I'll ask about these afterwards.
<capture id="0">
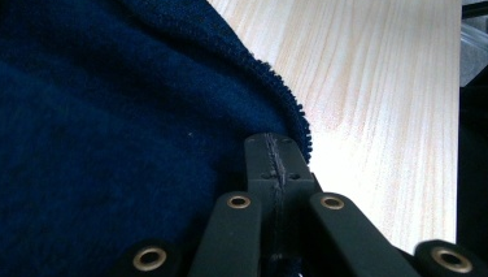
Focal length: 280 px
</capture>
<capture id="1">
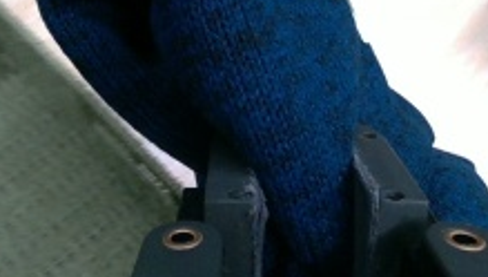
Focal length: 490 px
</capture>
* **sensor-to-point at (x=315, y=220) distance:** 8.8 cm
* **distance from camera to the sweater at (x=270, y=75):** 8.5 cm
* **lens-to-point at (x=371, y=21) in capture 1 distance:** 50.3 cm
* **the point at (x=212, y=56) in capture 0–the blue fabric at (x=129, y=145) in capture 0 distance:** 4.7 cm
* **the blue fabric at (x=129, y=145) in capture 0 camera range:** 9.3 cm
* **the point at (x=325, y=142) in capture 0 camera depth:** 13.3 cm
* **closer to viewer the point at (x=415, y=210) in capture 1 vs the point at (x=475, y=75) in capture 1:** The point at (x=415, y=210) in capture 1
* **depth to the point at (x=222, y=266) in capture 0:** 5.2 cm
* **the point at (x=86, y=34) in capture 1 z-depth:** 9.5 cm
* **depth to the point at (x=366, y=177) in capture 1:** 8.4 cm
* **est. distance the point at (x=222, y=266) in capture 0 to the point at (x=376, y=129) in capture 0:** 11.7 cm
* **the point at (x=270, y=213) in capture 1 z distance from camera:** 9.0 cm
